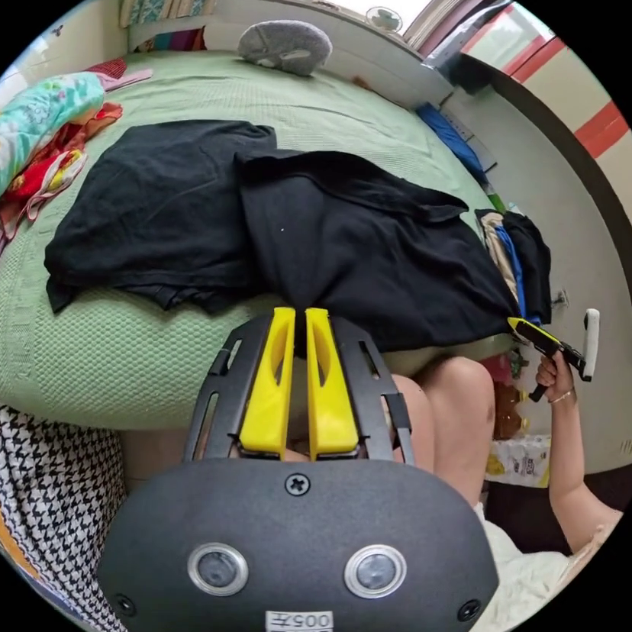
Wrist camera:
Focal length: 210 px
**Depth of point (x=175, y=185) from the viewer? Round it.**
24 cm, roughly.

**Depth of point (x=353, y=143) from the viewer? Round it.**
49 cm, roughly.

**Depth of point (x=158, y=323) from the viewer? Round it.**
22 cm, roughly.

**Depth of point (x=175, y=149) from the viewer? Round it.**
26 cm, roughly.

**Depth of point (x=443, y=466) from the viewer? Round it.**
28 cm, roughly.

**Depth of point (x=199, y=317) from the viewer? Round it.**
24 cm, roughly.

